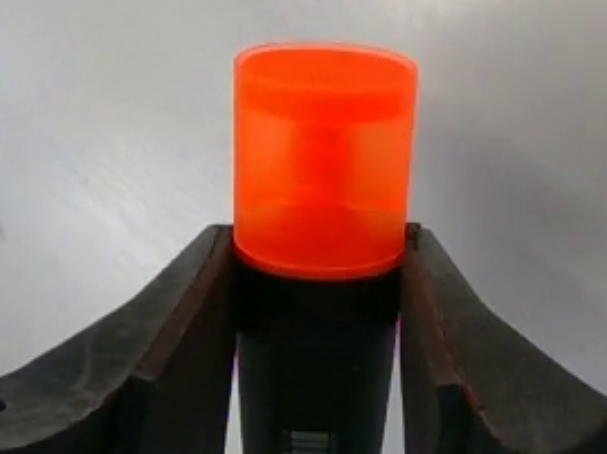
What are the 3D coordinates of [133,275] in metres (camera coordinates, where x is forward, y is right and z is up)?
(0.258, -0.048, -0.013)

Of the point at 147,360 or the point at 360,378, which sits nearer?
the point at 147,360

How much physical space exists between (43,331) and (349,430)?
147mm

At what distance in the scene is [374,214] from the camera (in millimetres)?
129

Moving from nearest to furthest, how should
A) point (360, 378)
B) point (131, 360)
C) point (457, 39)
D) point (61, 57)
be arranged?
point (131, 360) → point (360, 378) → point (457, 39) → point (61, 57)

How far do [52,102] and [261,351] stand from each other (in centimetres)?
14.0

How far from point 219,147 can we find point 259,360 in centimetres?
11.4

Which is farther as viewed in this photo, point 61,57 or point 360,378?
point 61,57

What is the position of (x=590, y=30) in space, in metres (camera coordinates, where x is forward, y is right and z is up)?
(0.220, 0.074, 0.050)

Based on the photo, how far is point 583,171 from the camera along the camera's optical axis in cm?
22.8

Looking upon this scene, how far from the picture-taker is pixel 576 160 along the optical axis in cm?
22.7

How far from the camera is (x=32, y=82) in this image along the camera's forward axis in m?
0.251

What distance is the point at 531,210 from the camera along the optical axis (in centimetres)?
23.2

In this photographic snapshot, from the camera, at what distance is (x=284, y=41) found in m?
0.235

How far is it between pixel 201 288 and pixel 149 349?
0.070 feet

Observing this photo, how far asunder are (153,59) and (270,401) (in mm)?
129

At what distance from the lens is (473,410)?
75mm

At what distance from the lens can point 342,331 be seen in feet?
0.445

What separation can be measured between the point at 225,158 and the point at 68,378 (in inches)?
6.41

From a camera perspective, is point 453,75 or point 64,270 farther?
point 64,270

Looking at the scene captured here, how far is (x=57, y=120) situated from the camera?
252 mm

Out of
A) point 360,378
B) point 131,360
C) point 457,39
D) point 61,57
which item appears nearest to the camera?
point 131,360

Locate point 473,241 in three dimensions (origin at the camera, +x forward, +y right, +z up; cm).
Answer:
(23.7, 4.6, -0.4)
